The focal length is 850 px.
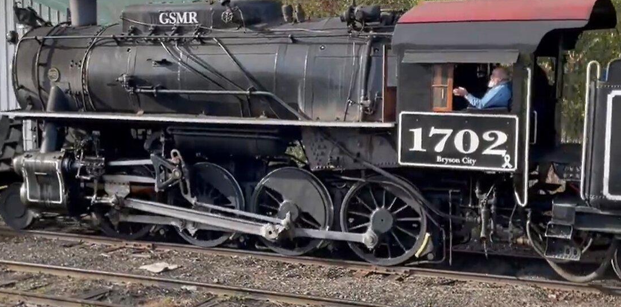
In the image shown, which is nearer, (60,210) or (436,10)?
(436,10)

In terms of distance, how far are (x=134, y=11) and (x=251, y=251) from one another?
3.60 m

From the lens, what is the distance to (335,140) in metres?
9.70

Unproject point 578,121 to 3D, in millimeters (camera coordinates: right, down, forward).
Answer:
(4315, -513, 13783)

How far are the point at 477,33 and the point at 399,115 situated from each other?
1.19m

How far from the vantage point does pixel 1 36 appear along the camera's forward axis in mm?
18084

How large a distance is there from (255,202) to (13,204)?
3934 mm

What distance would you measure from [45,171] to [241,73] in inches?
117

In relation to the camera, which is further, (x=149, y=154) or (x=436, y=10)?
(x=149, y=154)

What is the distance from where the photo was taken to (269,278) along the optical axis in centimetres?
941

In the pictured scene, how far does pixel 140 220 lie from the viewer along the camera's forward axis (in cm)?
1097

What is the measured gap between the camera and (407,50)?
8884 mm

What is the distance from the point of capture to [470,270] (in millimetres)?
10011

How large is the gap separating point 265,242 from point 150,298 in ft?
7.62

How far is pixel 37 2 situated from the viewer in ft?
58.6

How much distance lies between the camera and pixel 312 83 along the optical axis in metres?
9.80

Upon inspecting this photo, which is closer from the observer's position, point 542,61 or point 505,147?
point 505,147

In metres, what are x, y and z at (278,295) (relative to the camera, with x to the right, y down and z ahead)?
(-0.32, 1.41, 8.47)

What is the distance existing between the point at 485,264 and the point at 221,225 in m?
3.18

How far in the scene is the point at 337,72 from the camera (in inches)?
381

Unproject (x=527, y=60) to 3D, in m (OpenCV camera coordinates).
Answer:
(2.13, -0.91, 8.39)
